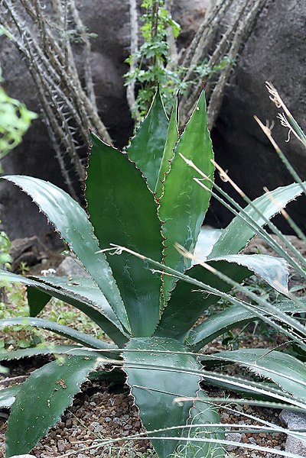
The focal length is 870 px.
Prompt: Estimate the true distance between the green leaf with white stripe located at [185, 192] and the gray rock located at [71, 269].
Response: 0.95 meters

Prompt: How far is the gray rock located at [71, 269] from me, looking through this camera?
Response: 2.93 meters

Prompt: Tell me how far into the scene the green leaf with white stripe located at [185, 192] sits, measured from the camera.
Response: 2.07 meters

